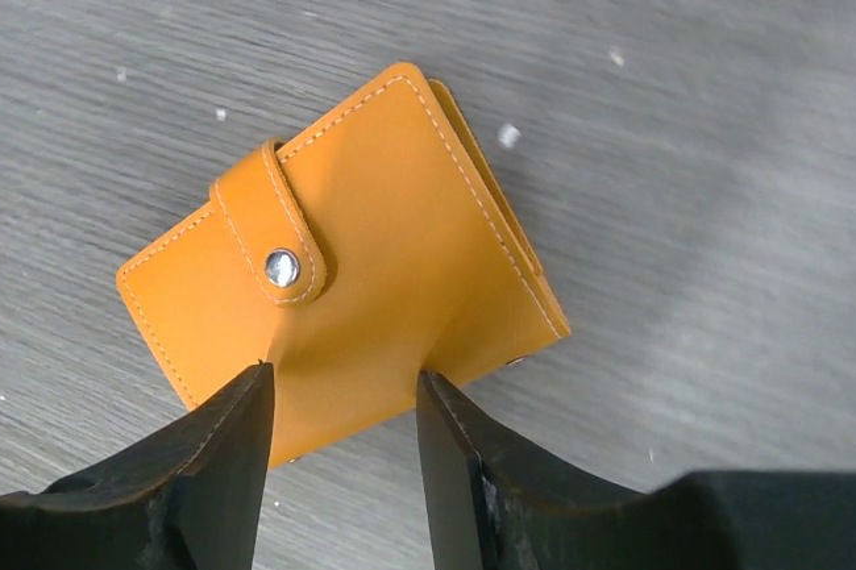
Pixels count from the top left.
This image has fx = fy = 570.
Operator: Estimate the left/right move needed to align the gripper with the snapped-shut card holder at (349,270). Report lengths in mm.
Robot: 3 mm to the right
Operator: depth from camera for the snapped-shut card holder
Report lengths in mm.
Robot: 143 mm
